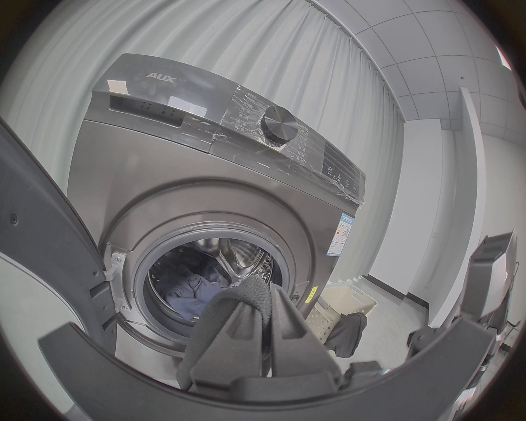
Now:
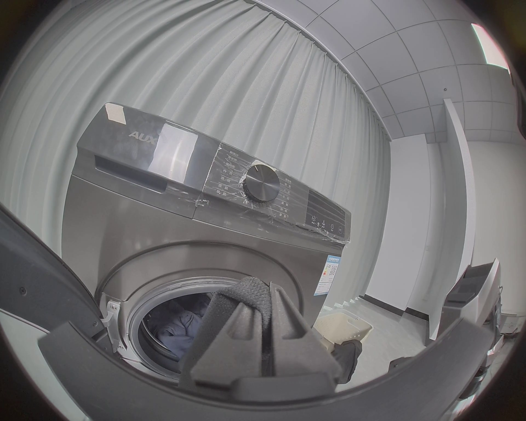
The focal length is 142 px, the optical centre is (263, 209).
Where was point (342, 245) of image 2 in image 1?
[356, 205]
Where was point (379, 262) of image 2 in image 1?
[385, 243]
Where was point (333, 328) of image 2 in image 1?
[339, 299]
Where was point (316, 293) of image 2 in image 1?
[329, 253]
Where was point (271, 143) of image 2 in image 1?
hidden
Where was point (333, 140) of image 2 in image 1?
[346, 112]
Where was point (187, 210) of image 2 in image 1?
[203, 144]
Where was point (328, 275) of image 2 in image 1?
[341, 236]
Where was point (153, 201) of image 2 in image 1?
[168, 135]
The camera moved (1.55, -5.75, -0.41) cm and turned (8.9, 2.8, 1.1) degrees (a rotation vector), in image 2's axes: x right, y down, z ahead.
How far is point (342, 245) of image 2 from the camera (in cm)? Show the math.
Match in image 1: (356, 205)
Lens distortion: too large to triangulate
Depth ≈ 33.8 cm
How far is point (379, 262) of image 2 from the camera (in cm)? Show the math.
Match in image 1: (385, 243)
Lens distortion: too large to triangulate
Depth ≈ 177.4 cm
